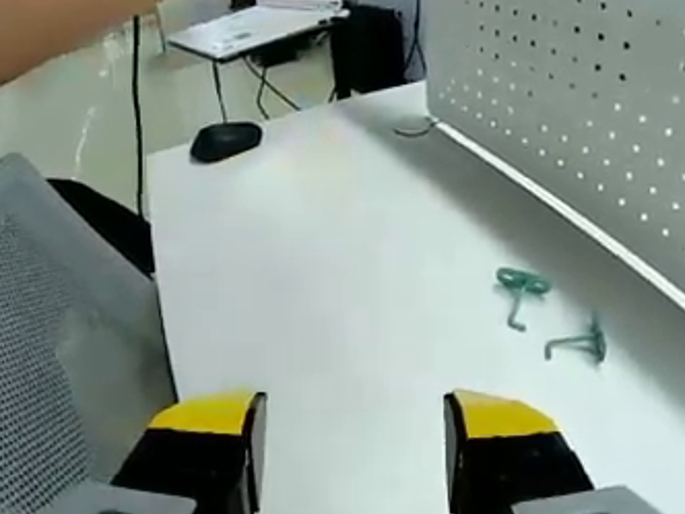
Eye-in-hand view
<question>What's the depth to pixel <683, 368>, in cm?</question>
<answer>24.1</answer>
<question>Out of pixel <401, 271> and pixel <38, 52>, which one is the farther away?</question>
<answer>pixel <401, 271></answer>
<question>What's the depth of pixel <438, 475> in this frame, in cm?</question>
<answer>22.7</answer>
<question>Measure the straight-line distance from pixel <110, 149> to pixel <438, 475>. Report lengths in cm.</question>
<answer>299.4</answer>
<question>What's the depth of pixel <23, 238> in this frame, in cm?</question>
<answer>25.3</answer>
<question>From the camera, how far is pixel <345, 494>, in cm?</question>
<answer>22.5</answer>
